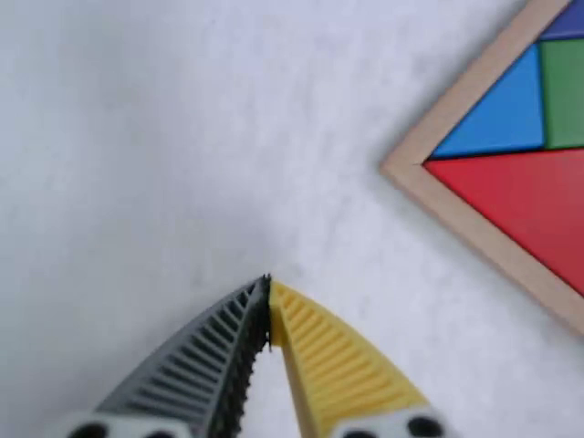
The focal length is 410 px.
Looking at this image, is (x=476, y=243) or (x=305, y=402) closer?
(x=305, y=402)

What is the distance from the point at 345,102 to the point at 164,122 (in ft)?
0.238

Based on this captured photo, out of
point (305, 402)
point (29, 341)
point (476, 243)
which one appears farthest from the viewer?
point (29, 341)

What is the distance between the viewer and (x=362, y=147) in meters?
0.155

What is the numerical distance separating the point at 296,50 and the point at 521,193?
0.098m

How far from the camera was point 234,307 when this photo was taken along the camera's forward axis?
0.114m

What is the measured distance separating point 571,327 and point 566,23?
0.105 m

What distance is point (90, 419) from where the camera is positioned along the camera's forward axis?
75 mm

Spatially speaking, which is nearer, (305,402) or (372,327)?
(305,402)

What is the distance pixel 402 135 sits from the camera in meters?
0.153

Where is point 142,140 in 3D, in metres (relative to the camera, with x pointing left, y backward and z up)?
(0.060, -0.167, 0.032)

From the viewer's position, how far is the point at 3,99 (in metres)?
0.178

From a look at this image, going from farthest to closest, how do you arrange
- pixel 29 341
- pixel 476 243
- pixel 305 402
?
pixel 29 341 → pixel 476 243 → pixel 305 402

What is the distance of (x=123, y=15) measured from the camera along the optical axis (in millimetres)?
174

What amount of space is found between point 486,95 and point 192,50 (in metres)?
0.114

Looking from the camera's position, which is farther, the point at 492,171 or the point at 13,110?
the point at 13,110

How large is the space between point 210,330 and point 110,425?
3.2cm

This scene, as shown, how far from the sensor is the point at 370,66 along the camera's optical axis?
0.156 meters

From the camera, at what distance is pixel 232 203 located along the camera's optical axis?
160 millimetres

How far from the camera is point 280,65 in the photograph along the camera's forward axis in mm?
161

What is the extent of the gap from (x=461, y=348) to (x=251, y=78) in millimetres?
127

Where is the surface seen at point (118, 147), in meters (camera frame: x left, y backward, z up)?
(0.070, -0.168, 0.030)

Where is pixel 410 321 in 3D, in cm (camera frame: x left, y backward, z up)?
(-4.2, -14.7, -3.6)
